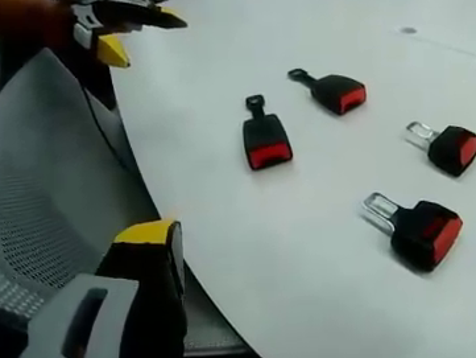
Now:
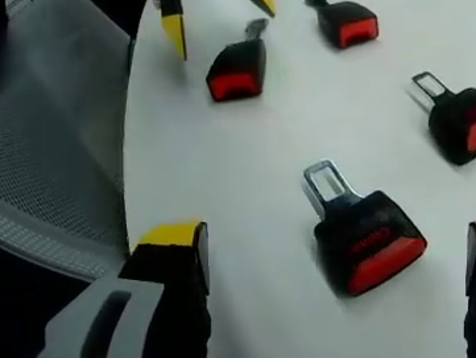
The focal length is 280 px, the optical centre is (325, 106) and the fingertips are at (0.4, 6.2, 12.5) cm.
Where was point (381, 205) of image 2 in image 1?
[431, 205]
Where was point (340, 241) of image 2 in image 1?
[413, 235]
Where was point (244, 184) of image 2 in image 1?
[314, 225]
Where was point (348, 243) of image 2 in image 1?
[420, 234]
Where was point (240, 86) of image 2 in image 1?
[276, 154]
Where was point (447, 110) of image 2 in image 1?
[441, 143]
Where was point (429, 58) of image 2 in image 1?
[408, 111]
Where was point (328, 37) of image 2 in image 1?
[326, 106]
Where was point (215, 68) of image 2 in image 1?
[248, 142]
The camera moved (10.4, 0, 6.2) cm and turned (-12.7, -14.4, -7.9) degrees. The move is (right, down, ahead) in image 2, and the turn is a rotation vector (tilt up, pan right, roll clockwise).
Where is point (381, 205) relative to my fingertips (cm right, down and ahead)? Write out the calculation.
In image 1: (431, 205)
Lens distortion: too large to triangulate
Estimated depth ≈ 14.3 cm
Right of the camera ≈ 3.0 cm
Down from the camera ≈ 5.4 cm
Offset = (right, down, depth) − fingertips = (3.0, 5.4, 14.3) − (0.4, 6.2, 12.5) = (2.6, -0.8, 1.8) cm
Would the fingertips close on that exact spot? no
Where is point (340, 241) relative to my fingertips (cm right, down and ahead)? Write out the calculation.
In image 1: (413, 235)
Lens distortion: too large to triangulate
Estimated depth ≈ 13.3 cm
Right of the camera ≈ 0.8 cm
Down from the camera ≈ 7.0 cm
Offset = (right, down, depth) − fingertips = (0.8, 7.0, 13.3) − (0.4, 6.2, 12.5) = (0.4, 0.8, 0.8) cm
Would the fingertips close on that exact spot? maybe
